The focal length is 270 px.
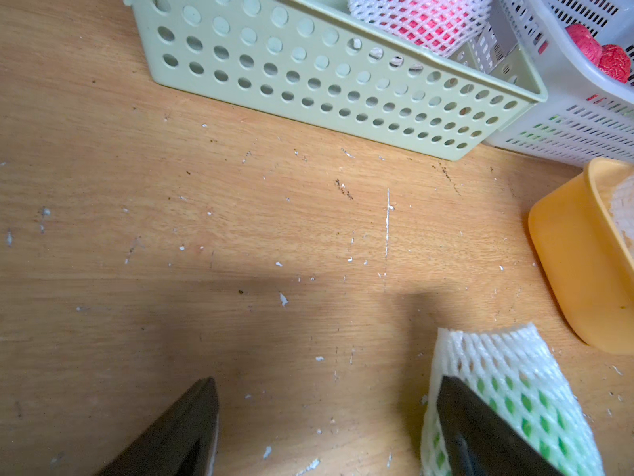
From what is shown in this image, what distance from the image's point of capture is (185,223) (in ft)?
0.524

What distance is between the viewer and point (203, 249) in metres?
0.158

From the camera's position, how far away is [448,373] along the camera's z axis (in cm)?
12.6

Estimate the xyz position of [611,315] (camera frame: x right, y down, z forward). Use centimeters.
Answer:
(22.7, 5.6, 19.9)

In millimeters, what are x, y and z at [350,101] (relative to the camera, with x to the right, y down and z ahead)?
(24, -92, 194)

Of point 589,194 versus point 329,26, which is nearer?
point 329,26

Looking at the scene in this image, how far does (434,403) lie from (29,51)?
301 mm

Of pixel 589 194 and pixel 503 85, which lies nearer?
pixel 503 85

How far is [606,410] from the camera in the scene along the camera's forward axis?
0.708ft

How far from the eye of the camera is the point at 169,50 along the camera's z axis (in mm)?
163

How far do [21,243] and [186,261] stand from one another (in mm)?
72

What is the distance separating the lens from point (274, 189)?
0.188 meters

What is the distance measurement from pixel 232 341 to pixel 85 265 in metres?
0.081

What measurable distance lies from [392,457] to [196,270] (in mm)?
149

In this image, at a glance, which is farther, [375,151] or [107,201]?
[375,151]

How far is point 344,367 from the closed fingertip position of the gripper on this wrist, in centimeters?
7.0

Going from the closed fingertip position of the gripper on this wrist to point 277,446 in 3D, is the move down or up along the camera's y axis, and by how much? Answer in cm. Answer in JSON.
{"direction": "down", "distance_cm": 4.7}

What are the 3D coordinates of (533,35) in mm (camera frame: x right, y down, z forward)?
(174, -153, 213)

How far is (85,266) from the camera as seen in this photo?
136mm

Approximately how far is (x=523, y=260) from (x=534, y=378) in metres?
0.179

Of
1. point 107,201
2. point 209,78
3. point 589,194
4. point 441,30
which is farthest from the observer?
point 441,30

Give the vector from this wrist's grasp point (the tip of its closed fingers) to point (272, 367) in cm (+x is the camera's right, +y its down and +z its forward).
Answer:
(-2.6, 1.5, 5.2)

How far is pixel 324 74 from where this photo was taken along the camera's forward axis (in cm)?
17.4

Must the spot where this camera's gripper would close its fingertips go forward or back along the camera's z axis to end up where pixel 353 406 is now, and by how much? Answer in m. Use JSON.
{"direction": "forward", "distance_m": 0.058}

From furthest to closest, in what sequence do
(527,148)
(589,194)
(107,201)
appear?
(527,148), (589,194), (107,201)

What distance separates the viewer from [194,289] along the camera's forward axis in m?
0.148

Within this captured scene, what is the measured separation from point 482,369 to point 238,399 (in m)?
0.118
